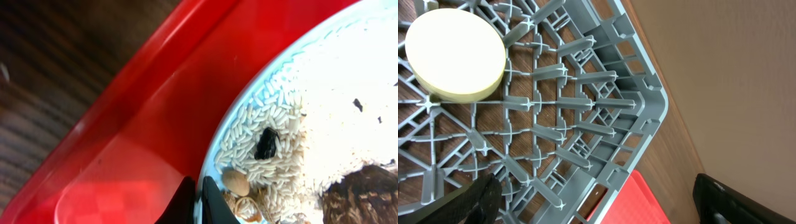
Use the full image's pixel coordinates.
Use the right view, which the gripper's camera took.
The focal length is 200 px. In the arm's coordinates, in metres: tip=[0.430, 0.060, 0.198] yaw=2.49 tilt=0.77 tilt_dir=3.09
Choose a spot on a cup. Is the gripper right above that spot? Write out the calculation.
Cup: pixel (457, 52)
Going straight down, the gripper lands at: (498, 132)
Error right in the picture ≈ -0.047 m
Error up in the picture ≈ 0.071 m
Picture right, in the arm's axes = (cos(yaw), sin(yaw)) = (cos(2.49), sin(2.49)) = (-0.795, 0.606)
Picture up, in the arm's axes = (-sin(yaw), cos(yaw)) = (-0.606, -0.795)
Move = error right · picture right + error up · picture up = -0.047 · (-0.795, 0.606) + 0.071 · (-0.606, -0.795) = (-0.006, -0.085) m
Goal = tip + move = (0.430, 0.060) + (-0.006, -0.085) = (0.424, -0.025) m
Distance to move = √((-0.006)² + (-0.085)²) = 0.085 m
Lined up (within 0.02 m)? 0.085 ≥ 0.02, so no
